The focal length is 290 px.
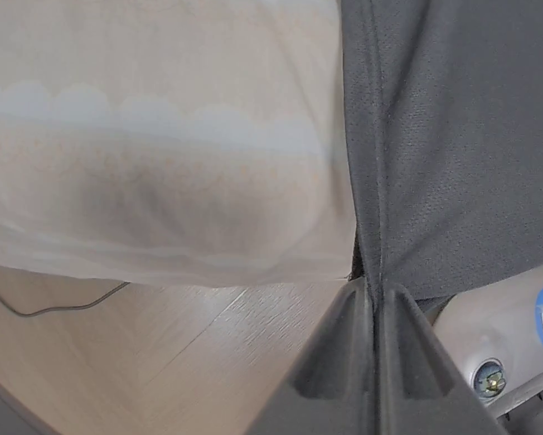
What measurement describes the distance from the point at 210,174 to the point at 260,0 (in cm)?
8.6

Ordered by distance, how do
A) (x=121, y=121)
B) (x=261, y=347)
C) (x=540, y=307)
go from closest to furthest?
(x=121, y=121) → (x=540, y=307) → (x=261, y=347)

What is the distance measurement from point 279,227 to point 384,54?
0.100 meters

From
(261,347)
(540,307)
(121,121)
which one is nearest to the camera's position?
(121,121)

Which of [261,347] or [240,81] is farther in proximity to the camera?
[261,347]

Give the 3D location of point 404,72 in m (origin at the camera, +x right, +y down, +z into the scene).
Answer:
(0.066, -0.073, 0.124)

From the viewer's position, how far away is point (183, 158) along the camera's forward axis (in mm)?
114

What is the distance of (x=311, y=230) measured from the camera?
0.437 feet

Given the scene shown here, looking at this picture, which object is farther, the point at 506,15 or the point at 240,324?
the point at 240,324

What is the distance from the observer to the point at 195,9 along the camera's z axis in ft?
0.371

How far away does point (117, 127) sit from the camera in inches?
4.24

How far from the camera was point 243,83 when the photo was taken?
0.371ft

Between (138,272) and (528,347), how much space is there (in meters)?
0.423

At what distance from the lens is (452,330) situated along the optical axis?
0.290m

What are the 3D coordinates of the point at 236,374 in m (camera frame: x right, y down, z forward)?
(-0.070, 0.261, 0.491)

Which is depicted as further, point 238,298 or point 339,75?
point 238,298

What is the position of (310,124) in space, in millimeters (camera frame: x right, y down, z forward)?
(15, -38, 117)

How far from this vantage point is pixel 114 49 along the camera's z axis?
10.7 centimetres

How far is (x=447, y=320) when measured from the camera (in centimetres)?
30.0

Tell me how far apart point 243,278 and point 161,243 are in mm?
54

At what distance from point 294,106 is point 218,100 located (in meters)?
0.031

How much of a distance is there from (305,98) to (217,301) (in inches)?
17.97

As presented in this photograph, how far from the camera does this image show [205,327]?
506mm
